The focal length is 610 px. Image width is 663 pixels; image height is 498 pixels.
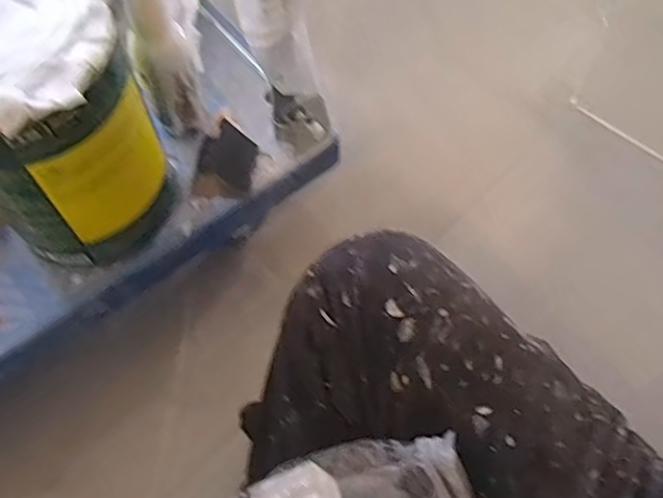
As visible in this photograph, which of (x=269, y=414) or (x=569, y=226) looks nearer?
(x=269, y=414)

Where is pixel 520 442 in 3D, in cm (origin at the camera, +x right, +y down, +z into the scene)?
(13.8, 14.2, 45.0)

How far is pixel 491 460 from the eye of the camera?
44.4 centimetres

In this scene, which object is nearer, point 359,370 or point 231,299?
point 359,370

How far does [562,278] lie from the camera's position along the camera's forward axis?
75.5 cm

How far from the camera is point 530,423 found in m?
0.455

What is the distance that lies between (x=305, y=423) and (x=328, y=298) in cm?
10.1

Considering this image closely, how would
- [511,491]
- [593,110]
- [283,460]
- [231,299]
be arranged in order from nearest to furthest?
[511,491] < [283,460] < [231,299] < [593,110]

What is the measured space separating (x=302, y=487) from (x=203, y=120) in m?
0.385

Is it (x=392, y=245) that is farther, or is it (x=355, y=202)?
(x=355, y=202)

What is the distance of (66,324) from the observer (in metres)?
0.560

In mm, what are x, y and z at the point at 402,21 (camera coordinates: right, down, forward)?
(105, -338, 929)

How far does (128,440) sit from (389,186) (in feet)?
1.470

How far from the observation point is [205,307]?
724mm

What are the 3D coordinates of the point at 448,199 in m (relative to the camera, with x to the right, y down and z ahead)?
(0.150, -0.062, 0.796)

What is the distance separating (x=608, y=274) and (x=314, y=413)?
446 millimetres

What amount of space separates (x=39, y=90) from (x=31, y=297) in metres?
0.238

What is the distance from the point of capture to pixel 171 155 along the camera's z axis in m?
0.631

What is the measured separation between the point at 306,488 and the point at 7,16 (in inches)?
16.14

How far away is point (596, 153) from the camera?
82.5 centimetres

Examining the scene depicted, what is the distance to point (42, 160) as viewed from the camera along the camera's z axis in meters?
0.439

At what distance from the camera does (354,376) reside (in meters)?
0.464

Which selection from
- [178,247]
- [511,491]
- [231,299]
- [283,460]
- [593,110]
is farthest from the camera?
[593,110]
